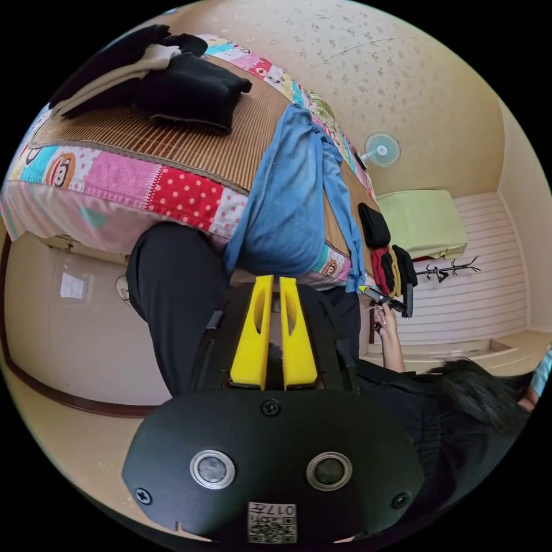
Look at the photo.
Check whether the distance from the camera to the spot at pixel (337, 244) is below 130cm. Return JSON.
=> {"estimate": true}
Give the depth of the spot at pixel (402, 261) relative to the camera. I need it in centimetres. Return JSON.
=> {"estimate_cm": 85.4}
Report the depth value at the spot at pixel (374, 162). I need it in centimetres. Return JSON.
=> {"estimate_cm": 124.2}
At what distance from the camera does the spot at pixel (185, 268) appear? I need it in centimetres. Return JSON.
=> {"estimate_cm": 23.5}
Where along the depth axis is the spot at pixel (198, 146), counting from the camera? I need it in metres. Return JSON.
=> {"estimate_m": 0.251}
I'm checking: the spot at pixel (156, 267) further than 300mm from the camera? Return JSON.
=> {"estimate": false}
